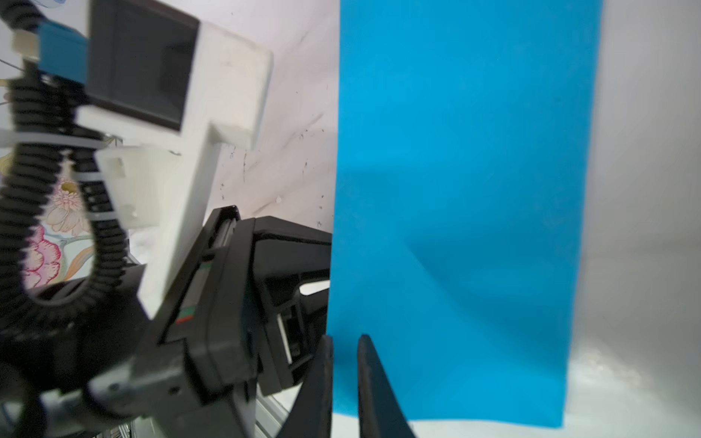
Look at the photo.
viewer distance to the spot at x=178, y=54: 7 centimetres
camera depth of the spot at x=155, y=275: 8 centimetres
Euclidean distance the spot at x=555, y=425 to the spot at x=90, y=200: 20 centimetres
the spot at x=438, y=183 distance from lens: 11 centimetres
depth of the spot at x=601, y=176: 9 centimetres
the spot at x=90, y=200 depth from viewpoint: 8 centimetres
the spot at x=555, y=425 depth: 11 centimetres
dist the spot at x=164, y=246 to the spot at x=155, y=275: 1 centimetre
